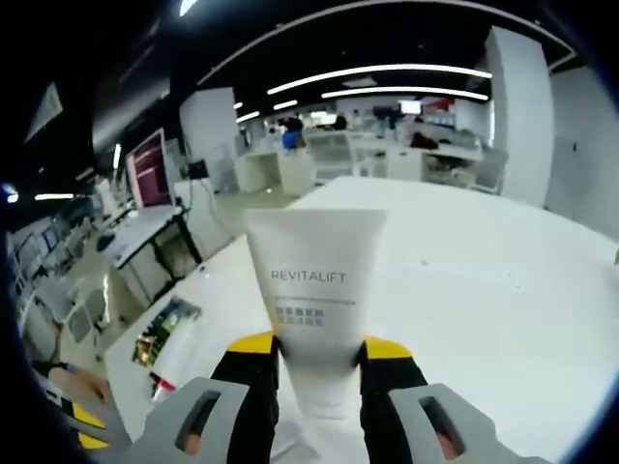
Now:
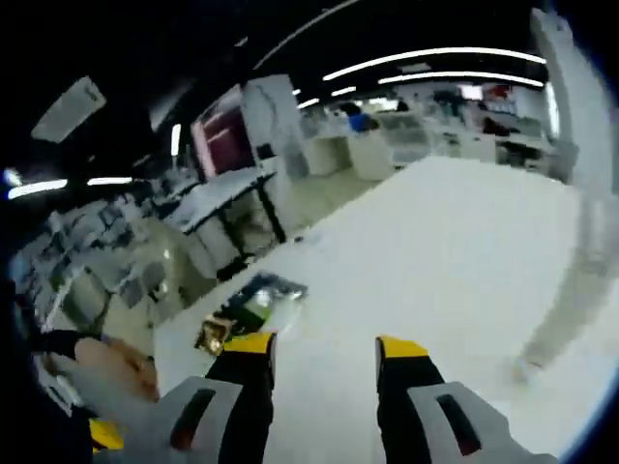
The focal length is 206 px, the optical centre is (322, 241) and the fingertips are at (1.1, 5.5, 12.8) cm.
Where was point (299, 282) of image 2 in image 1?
[196, 305]
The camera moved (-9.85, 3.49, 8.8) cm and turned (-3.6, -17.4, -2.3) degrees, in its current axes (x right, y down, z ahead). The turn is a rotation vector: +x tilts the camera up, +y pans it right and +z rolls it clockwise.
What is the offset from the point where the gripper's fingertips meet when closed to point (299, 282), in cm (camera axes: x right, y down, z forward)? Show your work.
Match in image 1: (196, 305)
Lens distortion: too large to triangulate
Depth by eye ≈ 31.2 cm
Right of the camera ≈ -3.5 cm
Down from the camera ≈ 6.4 cm
From the fingertips = (right, down, depth) − fingertips = (-3.5, 6.4, 31.2) − (1.1, 5.5, 12.8) = (-4.6, 0.9, 18.4) cm
Between the fingers? no
